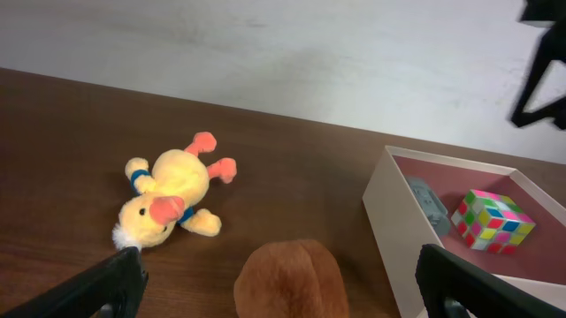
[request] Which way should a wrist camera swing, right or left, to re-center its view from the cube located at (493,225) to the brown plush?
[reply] left
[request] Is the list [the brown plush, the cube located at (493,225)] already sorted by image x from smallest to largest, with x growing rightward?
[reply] yes
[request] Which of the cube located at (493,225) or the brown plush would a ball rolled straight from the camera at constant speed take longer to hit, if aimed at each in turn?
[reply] the cube
